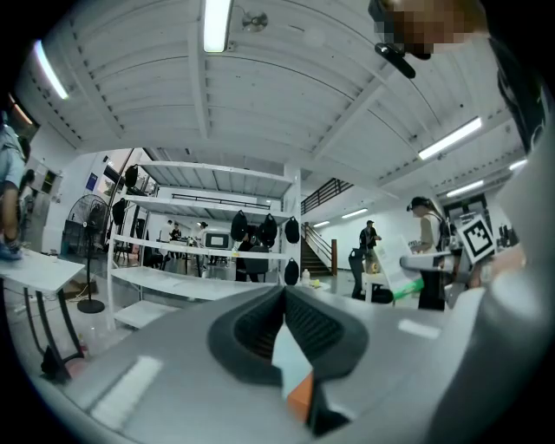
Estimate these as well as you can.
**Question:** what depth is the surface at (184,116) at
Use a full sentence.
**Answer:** The surface at (184,116) lies at roughly 144 centimetres from the camera.

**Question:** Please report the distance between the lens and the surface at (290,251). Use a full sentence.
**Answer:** The photo places the surface at (290,251) at a depth of 167 centimetres.

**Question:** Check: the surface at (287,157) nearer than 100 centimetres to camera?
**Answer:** nope

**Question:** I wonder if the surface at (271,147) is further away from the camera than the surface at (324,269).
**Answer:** nope

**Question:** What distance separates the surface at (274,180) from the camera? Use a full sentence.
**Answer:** From where the picture was taken, the surface at (274,180) is about 151 centimetres away.

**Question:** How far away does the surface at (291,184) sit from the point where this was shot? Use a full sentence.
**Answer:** Along the camera's viewing axis, the surface at (291,184) is 156 centimetres out.

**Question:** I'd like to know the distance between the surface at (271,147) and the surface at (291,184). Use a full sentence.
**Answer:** Measured point to point, the surface at (271,147) and the surface at (291,184) are 110 centimetres apart.

